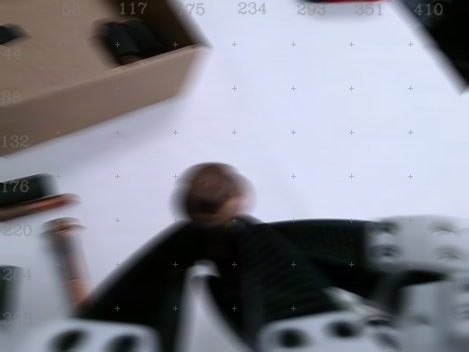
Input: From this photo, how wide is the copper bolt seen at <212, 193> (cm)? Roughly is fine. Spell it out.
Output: Two centimetres.
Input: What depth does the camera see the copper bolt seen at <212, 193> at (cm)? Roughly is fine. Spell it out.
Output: Ten centimetres.
